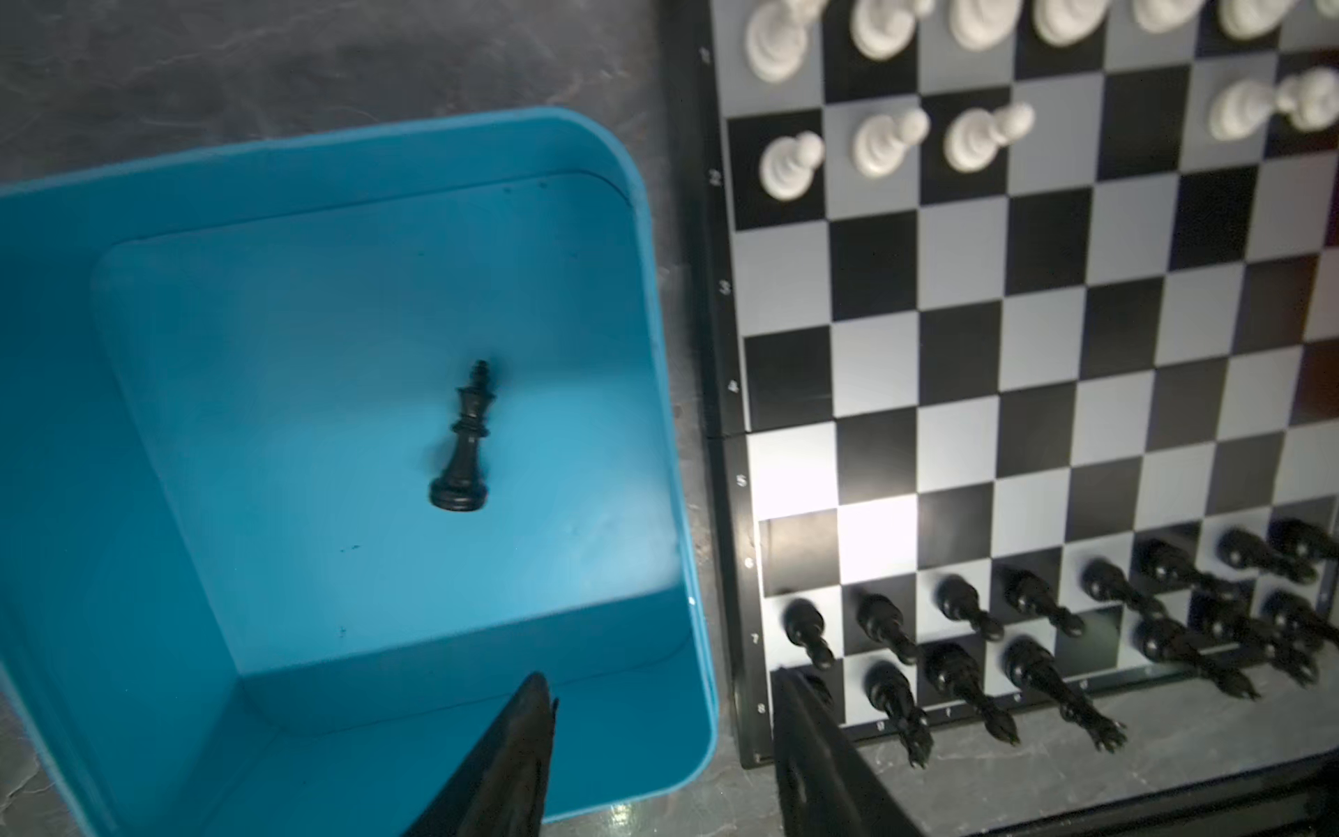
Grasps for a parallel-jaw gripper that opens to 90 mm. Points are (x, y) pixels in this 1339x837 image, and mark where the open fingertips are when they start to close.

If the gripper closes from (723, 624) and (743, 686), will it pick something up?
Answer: No

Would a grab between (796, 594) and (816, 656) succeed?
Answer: Yes

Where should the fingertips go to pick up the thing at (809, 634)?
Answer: [[796, 659], [815, 596]]

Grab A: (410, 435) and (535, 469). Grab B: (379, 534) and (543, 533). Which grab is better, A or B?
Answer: A

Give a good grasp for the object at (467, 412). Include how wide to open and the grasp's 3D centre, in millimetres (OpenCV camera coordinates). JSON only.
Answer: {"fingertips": [[423, 426], [525, 436]], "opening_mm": 35, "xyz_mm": [-69, 2, 169]}

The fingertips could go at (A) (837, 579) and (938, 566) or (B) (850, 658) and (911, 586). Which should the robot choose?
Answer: B

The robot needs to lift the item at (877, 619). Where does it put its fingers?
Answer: [[884, 585], [886, 658]]

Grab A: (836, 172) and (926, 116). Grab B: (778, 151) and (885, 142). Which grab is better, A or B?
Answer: A

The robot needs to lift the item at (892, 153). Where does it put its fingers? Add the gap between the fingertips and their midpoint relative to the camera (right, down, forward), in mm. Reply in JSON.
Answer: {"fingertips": [[838, 44], [916, 243]], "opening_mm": 60, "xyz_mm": [67, -81, 145]}

